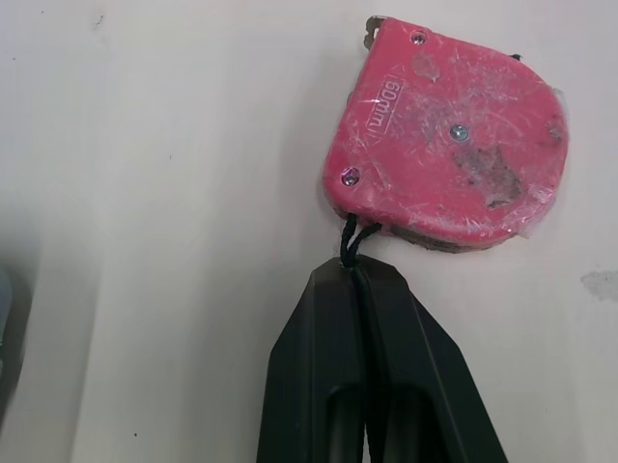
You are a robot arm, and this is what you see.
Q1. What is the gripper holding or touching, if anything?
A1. The gripper's fingertips are pinching a black cord attached to the tape measure.

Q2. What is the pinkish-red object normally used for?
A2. Measuring lengths

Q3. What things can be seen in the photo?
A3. Tape measure, black cord, dark gripper fingers, white surface

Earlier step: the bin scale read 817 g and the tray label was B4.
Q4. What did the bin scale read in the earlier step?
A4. 817 g

Q5. What depth would a depth sensor at the camera report for the point at [510, 373], in cm?
A5. Around 9.1 cm.

